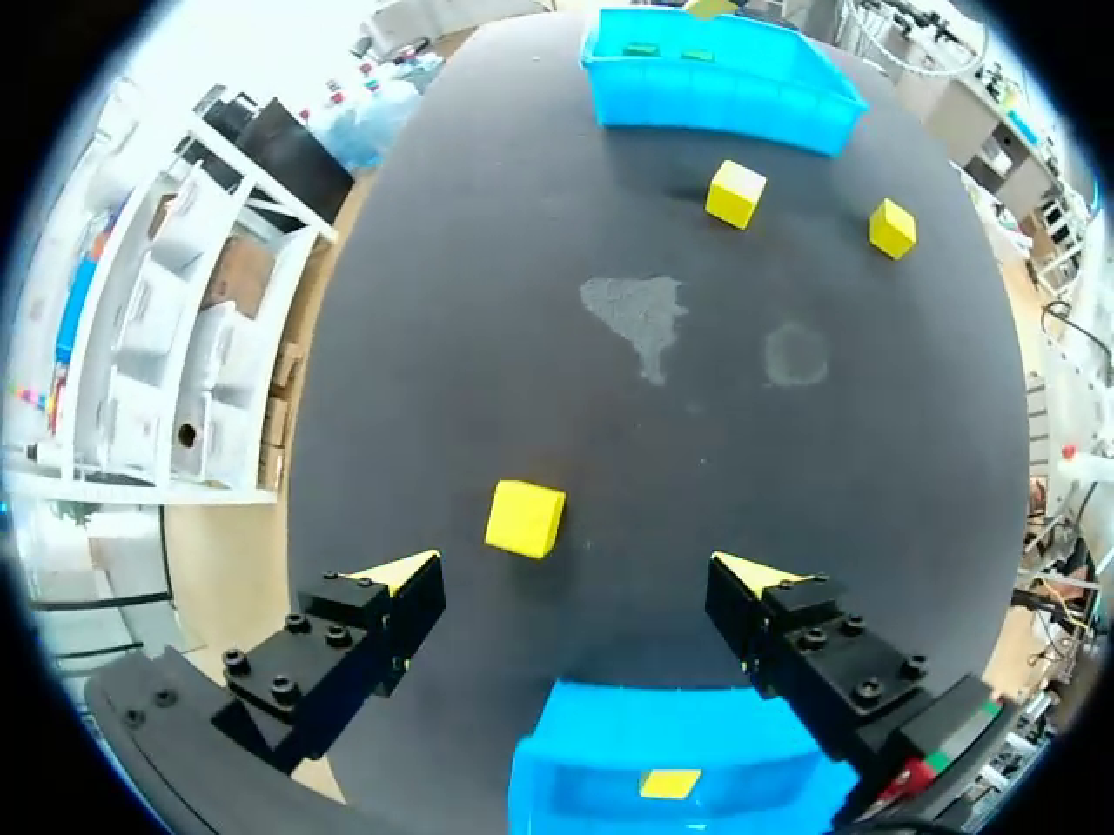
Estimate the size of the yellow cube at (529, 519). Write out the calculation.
Physical size ≈ 3.3 cm
Opposite edges: (492, 510), (558, 527)
Size in the image = sqrt((558 - 492)^2 + (527 - 510)^2) = 68 px
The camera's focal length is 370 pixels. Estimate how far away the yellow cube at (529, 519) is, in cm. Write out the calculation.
Depth = focal length * physical size / size in the image = 370 * 3.3 / 68 = 18.0 cm
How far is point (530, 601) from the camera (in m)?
0.19
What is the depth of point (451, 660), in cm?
19.1
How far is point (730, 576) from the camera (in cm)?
8.9
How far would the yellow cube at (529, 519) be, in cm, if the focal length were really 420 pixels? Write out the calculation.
Depth = focal length * physical size / size in the image = 420 * 3.3 / 68 = 20.4 cm
